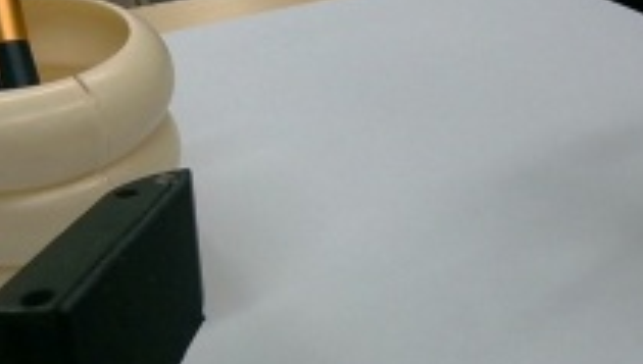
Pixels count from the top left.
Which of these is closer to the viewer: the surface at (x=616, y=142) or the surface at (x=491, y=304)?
surface at (x=491, y=304)

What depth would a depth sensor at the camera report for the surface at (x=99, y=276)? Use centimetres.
7.3

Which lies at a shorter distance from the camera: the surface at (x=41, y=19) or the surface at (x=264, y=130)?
surface at (x=41, y=19)

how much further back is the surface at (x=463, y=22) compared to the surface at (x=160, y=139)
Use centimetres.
26.4

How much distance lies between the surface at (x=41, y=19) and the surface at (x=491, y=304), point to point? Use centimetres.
21.7

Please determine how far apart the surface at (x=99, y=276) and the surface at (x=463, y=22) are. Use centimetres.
48.5

